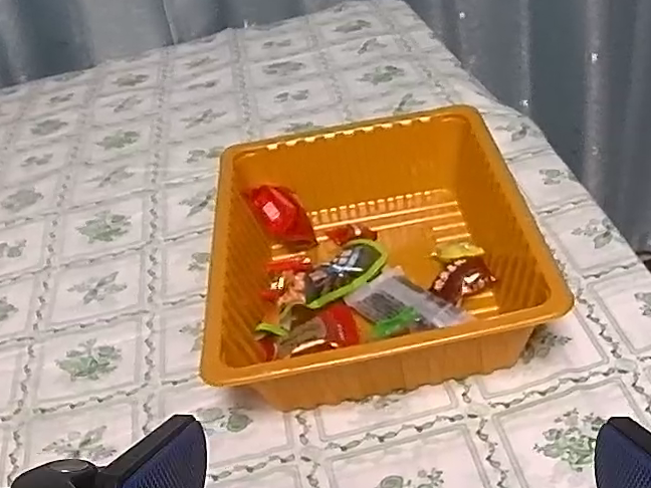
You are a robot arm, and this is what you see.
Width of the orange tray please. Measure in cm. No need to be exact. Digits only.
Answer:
21
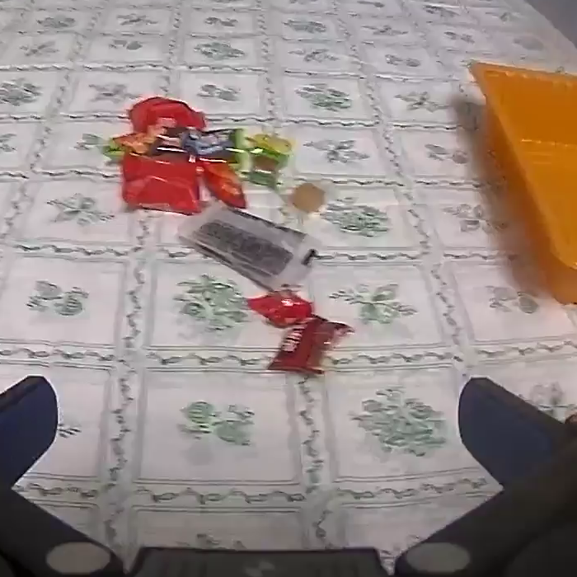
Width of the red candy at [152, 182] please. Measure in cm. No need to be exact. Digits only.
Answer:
4
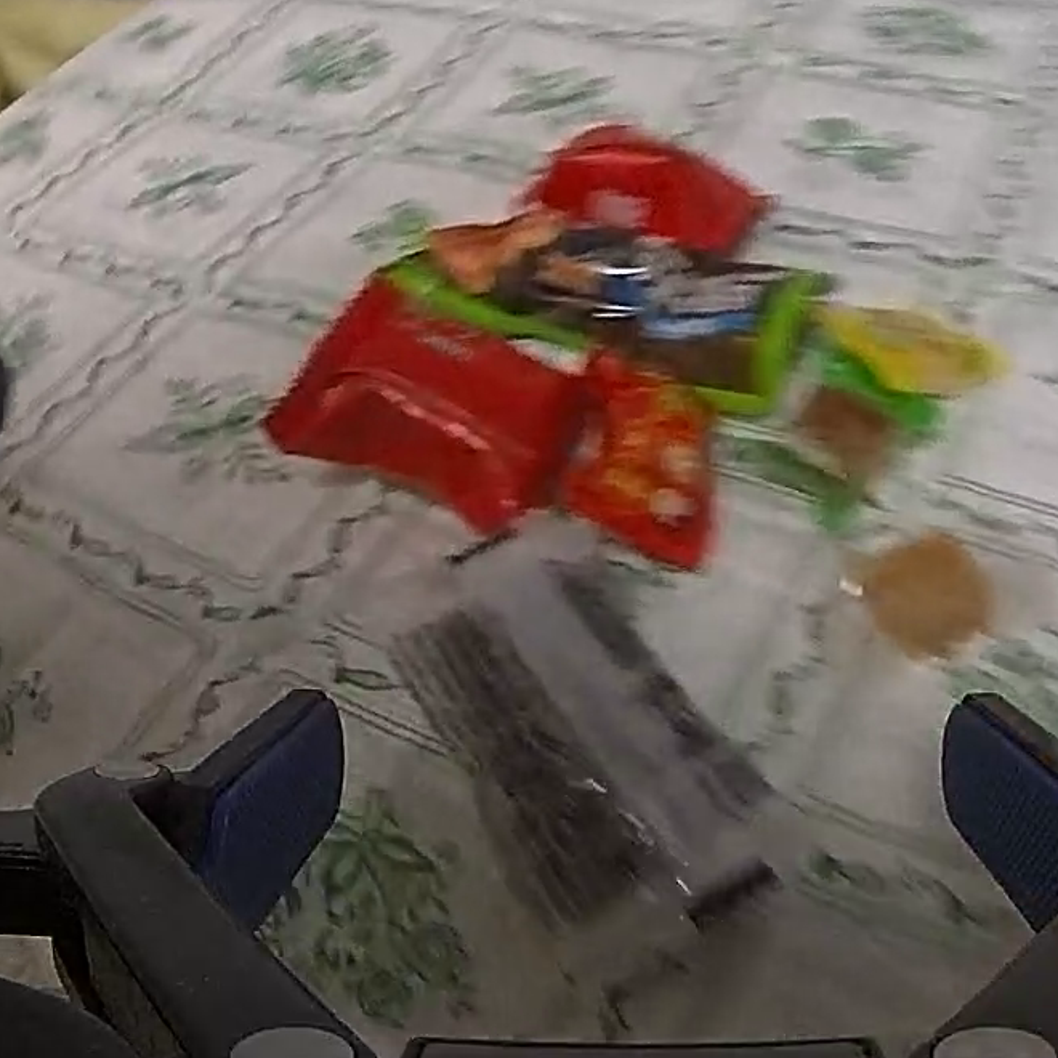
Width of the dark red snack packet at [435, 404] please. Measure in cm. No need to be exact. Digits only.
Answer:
4
